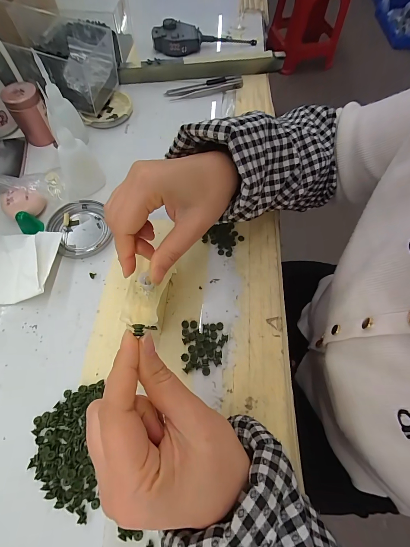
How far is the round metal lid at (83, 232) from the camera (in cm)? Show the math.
Edge pixels: (45, 229), (110, 229)
True size across the view ≈ 7.8 cm
Size in the image = 110 − 45 = 65 px
Focal length ≈ 260 px
Depth = focal length × true size / size in the image = 260 × 7.8 / 65 = 31.2 cm
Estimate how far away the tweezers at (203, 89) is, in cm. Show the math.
Edge pixels: (165, 96), (242, 80)
True size across the view ≈ 13.2 cm
Size in the image = √((242 − 165)² + (96 − 80)²) = 79 px
Depth = focal length × true size / size in the image = 260 × 13.2 / 79 = 43.4 cm
